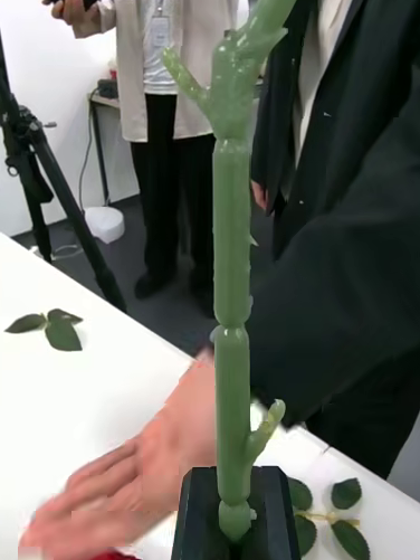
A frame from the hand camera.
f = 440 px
depth of pixel 153,253	198 centimetres.
pixel 106,63 depth estimate	242 centimetres.
camera depth of pixel 86,238	122 centimetres.
estimated 3D distance, pixel 400,227 to pixel 86,238	104 centimetres.
pixel 89,186 z-depth	271 centimetres.
range to pixel 32,101	224 centimetres.
